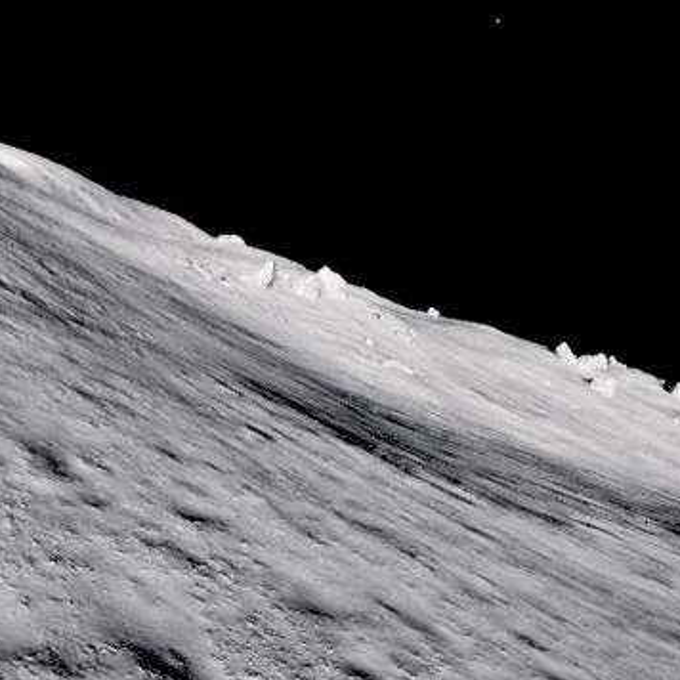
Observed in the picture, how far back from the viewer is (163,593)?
6472 millimetres

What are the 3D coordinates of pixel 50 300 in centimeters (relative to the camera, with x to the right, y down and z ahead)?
(-831, -106, 1728)

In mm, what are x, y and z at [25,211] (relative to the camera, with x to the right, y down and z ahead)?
(-19071, -7669, 36732)

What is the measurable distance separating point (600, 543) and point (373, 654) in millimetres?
15384

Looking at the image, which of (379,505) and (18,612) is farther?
(379,505)

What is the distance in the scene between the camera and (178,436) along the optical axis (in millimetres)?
11450

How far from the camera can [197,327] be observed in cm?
2727

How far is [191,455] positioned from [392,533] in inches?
162

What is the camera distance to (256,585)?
750cm

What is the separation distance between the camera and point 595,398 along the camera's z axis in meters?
77.1

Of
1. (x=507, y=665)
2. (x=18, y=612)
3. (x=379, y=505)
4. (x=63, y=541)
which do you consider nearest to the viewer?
(x=18, y=612)

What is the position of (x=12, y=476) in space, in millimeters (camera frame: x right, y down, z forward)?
(-4085, 1722, 7401)

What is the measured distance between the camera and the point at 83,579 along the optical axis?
6.09 meters

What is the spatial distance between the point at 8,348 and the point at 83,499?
5556 millimetres

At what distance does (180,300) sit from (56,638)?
30714 mm

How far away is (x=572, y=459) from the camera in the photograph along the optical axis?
41.8 metres

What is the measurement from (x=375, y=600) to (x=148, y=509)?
344 centimetres

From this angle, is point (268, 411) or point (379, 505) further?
point (268, 411)

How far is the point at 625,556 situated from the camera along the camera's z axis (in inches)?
764

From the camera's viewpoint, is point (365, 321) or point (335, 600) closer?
point (335, 600)

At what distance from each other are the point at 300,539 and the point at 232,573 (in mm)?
2088

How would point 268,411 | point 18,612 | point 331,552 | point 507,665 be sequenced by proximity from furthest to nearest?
point 268,411, point 331,552, point 507,665, point 18,612

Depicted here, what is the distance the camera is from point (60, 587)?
5.82 metres
